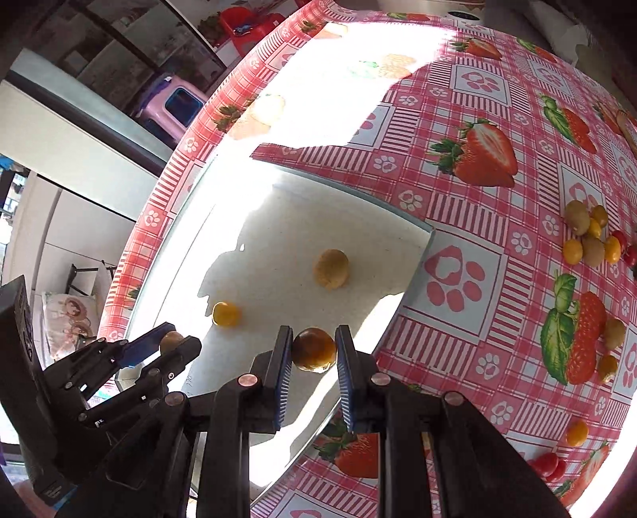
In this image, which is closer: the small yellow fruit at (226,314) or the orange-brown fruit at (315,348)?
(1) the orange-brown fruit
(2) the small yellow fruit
1
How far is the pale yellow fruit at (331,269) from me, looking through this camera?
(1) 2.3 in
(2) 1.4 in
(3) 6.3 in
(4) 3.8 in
3
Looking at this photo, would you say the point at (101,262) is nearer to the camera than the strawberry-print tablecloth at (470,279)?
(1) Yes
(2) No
2
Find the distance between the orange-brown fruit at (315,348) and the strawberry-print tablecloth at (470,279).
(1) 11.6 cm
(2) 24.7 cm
1
